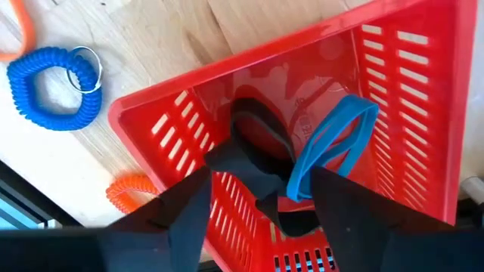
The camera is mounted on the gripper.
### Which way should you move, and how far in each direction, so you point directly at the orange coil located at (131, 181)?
Left: 8.9 centimetres; down: 3.7 centimetres.

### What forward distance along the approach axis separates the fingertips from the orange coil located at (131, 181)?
About 5.6 centimetres.

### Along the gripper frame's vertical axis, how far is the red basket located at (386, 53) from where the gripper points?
Up: 5.2 centimetres.

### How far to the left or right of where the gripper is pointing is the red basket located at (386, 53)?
Right: 4.9 centimetres.

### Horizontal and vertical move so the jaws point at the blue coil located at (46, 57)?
Left: 11.0 centimetres; up: 4.9 centimetres.

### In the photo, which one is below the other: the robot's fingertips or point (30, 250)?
Point (30, 250).

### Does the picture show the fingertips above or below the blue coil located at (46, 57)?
Below.

